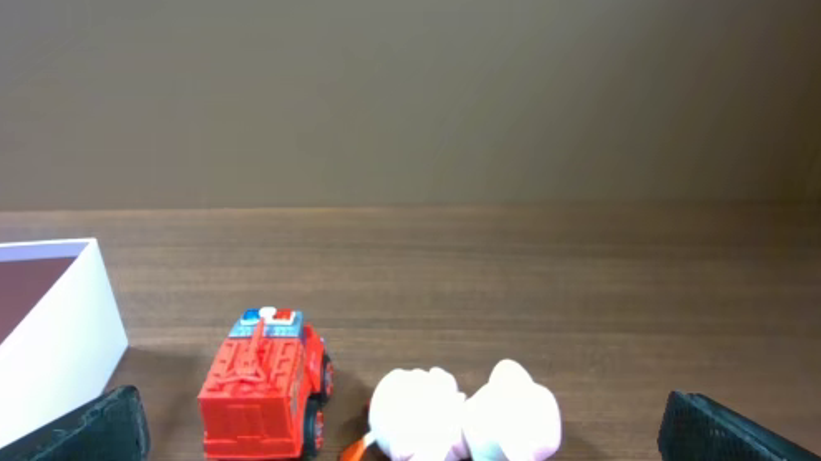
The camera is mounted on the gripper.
Question: To carry something from the pale pink plush toy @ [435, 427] over to the red toy fire truck, which direction in the camera image does the arm travel, right or left?
Answer: left

Question: If this image were split down the middle into two tiles, which tile would lack the red toy fire truck, right or left?
Answer: right

